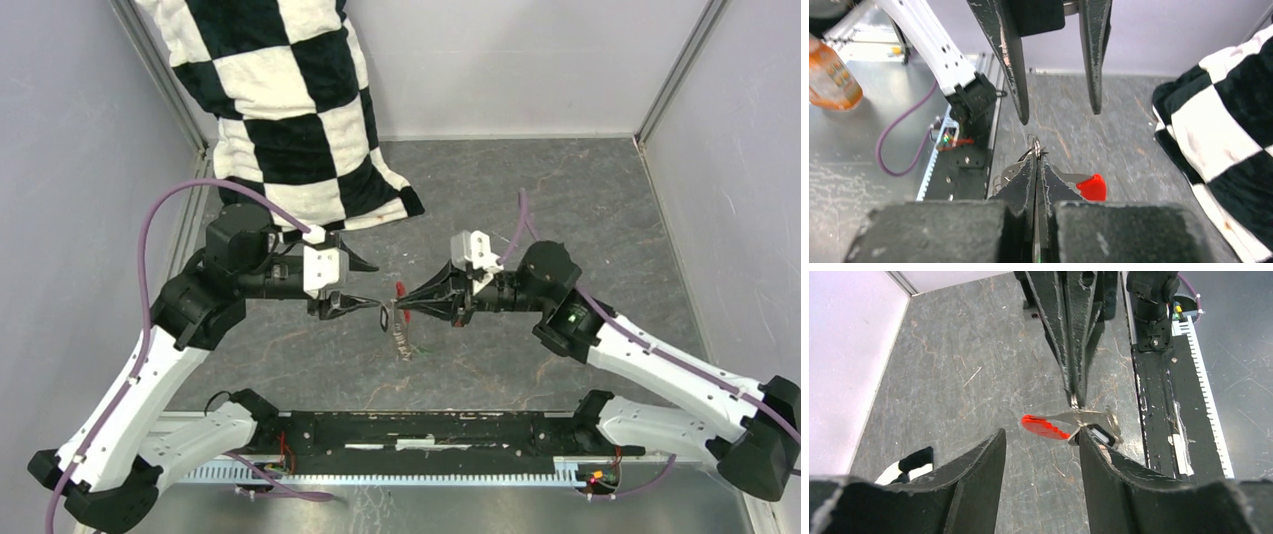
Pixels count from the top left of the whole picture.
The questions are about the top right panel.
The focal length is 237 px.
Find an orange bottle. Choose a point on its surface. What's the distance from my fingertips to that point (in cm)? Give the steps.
Where the fingertips would meet: pixel (1037, 159), depth ≈ 15.0 cm
Orange bottle: pixel (831, 77), depth ≈ 49.5 cm
Ahead = object depth - fingertip depth = 49.5 - 15.0 = 34.5 cm
Right of the fingertips ≈ -43.9 cm
Down from the fingertips ≈ -13.3 cm
Total distance = √(ahead² + right² + down²) = √(34.5² + (-43.9)² + (-13.3)²) = 57.4 cm
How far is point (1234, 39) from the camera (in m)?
0.694
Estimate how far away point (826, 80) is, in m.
0.492
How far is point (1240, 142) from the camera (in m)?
0.407
